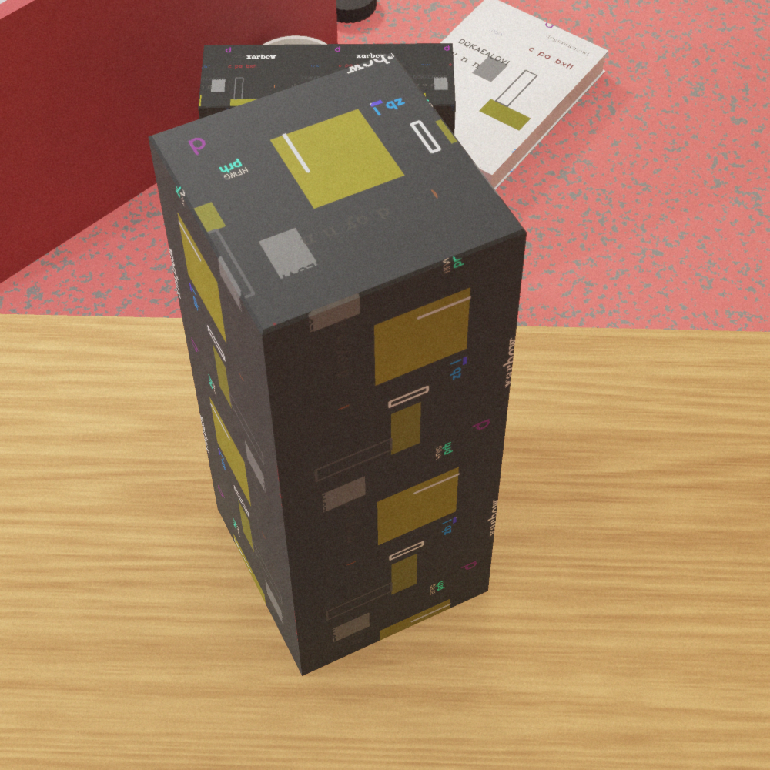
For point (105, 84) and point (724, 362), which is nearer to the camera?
point (724, 362)

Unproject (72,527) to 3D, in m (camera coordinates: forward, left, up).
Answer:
(0.522, 0.110, -0.050)

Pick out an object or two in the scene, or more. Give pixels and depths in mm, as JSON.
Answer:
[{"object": "box", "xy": [346, 348], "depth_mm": 359}]

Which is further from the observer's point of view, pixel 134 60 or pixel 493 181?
pixel 493 181

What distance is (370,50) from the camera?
0.961 metres

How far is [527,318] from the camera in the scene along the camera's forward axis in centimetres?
109.4

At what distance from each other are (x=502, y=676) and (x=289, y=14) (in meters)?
0.791

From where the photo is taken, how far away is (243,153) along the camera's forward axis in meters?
0.372

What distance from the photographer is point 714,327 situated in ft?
3.569

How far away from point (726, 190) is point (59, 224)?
520 mm

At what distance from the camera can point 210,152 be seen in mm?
373

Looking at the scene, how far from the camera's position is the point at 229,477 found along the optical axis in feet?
1.538

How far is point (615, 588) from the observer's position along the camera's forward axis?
0.507 meters

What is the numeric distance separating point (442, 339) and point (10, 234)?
0.779 meters

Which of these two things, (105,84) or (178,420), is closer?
(178,420)

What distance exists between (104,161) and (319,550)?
29.40 inches

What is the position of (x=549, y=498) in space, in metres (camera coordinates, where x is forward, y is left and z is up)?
(0.528, -0.059, -0.041)

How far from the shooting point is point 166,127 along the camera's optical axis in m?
1.144
